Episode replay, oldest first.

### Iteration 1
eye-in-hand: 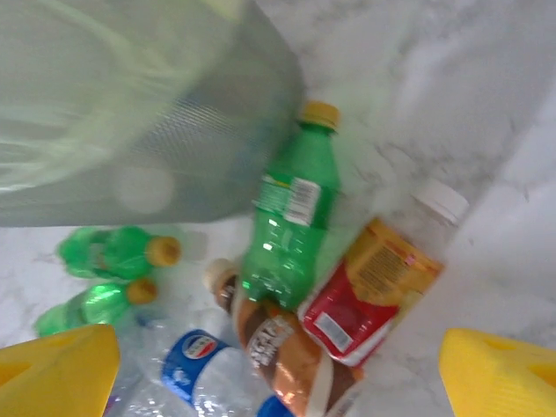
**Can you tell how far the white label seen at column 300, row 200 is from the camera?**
Somewhere near 24.8 cm.

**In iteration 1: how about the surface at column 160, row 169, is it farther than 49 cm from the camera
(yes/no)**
no


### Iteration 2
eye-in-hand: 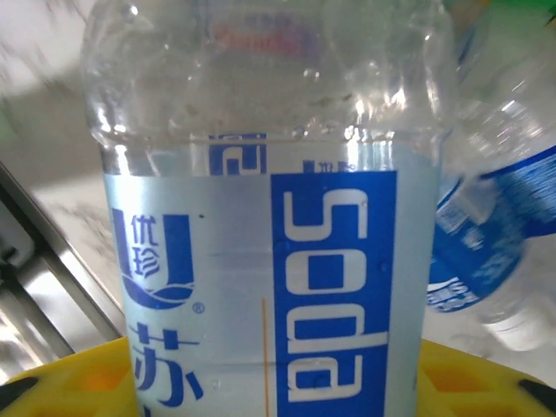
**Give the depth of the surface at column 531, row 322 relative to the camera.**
Its depth is about 18.2 cm.

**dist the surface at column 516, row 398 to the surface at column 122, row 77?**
They're about 8.7 cm apart.


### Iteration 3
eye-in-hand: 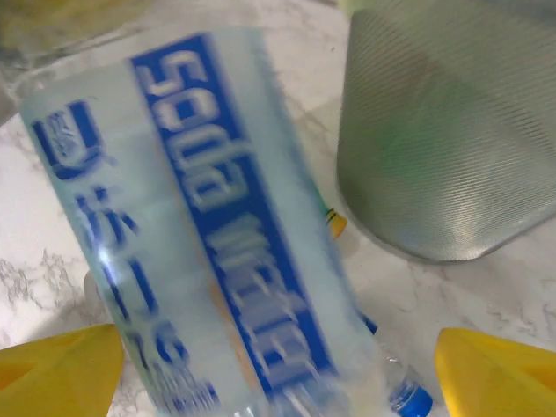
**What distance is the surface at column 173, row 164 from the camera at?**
Looks like 6.7 cm.

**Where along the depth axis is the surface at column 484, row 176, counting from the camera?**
Roughly 21.5 cm from the viewpoint.

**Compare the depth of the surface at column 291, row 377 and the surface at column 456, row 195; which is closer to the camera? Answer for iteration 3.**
Going with the surface at column 291, row 377.


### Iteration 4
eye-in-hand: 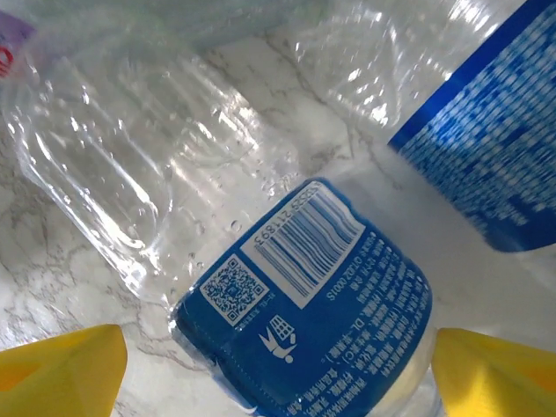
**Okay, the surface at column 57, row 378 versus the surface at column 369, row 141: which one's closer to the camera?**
The surface at column 57, row 378 is closest.

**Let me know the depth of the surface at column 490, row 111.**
Its depth is about 6.9 cm.

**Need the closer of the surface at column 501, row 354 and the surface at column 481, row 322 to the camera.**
Pretty sure it's the surface at column 501, row 354.

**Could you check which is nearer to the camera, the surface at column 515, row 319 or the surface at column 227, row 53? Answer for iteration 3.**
The surface at column 227, row 53, it seems.

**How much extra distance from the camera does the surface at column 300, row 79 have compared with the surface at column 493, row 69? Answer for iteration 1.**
Just about 7.5 cm.

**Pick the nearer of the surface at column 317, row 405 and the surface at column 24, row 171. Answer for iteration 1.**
The surface at column 24, row 171 sits closer.

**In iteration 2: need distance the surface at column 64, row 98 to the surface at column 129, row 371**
Estimated: 23.2 cm.

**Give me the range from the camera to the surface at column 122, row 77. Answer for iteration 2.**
It's about 6.1 cm away.

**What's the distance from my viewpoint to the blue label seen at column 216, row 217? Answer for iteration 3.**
Its depth is about 6.8 cm.

